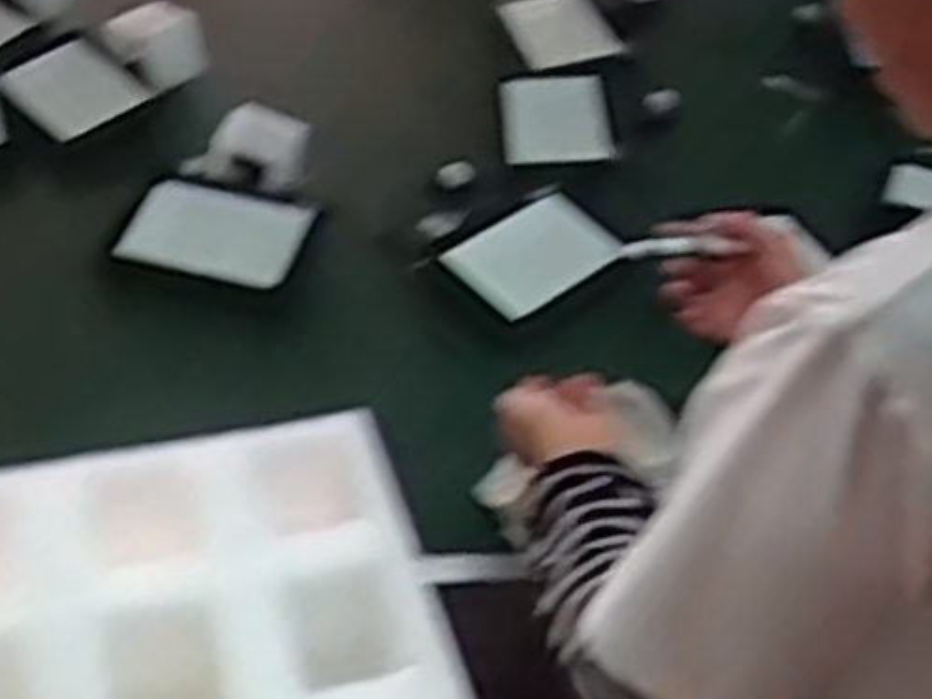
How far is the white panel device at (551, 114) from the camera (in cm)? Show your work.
Endpoints: (500, 120), (610, 120)
Real size ≈ 11.5 cm
Apparent size = 610 − 500 = 110 px
Focal length ≈ 1330 px
Distance from the camera = focal length × real size ÷ apparent size = 1330 × 11.5 ÷ 110 = 139.0 cm
